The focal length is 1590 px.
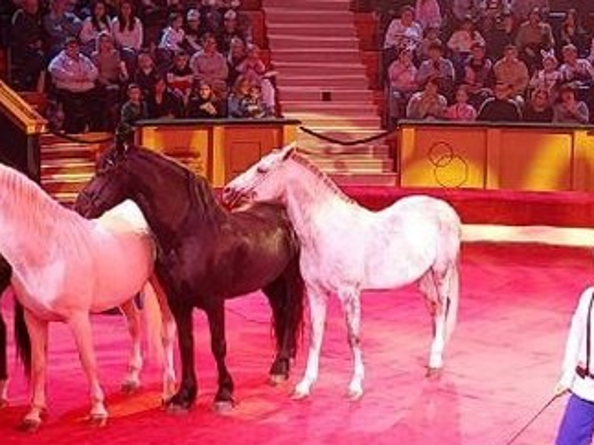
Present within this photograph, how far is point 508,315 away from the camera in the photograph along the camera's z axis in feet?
44.0

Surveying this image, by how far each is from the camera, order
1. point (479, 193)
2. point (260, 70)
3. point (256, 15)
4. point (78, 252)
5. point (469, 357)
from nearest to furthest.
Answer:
point (78, 252) → point (469, 357) → point (479, 193) → point (260, 70) → point (256, 15)

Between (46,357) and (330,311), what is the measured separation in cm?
313

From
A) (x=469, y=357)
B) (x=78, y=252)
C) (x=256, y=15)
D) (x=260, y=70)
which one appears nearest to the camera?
(x=78, y=252)

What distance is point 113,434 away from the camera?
1007 centimetres

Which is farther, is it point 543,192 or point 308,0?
point 308,0

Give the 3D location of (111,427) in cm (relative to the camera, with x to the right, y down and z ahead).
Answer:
(-118, 130, 1023)

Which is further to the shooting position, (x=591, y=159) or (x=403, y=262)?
(x=591, y=159)

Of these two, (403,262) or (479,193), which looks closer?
(403,262)

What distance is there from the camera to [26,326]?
1041 centimetres

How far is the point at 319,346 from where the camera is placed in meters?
10.9

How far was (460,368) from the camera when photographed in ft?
38.2

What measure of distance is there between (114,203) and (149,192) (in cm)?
23

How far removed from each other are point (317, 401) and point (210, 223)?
1473mm

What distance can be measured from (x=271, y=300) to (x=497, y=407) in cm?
175

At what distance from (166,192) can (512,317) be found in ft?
14.0

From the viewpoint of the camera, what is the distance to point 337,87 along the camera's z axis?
22779 mm

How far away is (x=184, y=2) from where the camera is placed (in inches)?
834

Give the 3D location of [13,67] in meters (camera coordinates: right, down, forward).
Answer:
(-3.45, -1.90, 19.73)

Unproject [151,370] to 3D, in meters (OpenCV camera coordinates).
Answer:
(-1.05, 1.08, 11.67)

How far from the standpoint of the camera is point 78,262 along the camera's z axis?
9.90 meters

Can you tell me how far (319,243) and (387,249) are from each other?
18.9 inches

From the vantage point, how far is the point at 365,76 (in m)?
23.1
